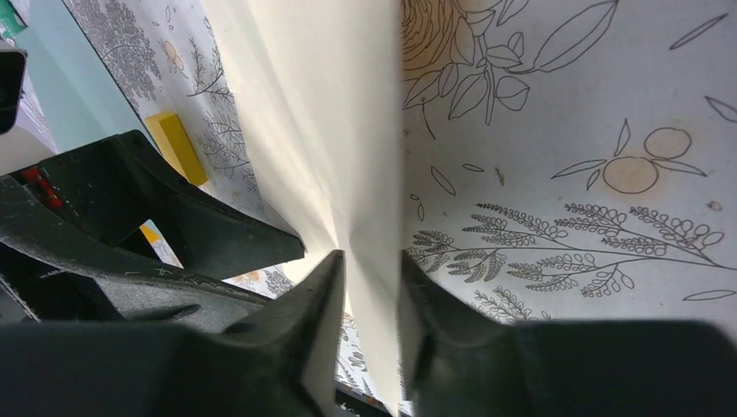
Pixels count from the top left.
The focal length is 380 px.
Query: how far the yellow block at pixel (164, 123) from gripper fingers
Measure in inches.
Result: 6.8 inches.
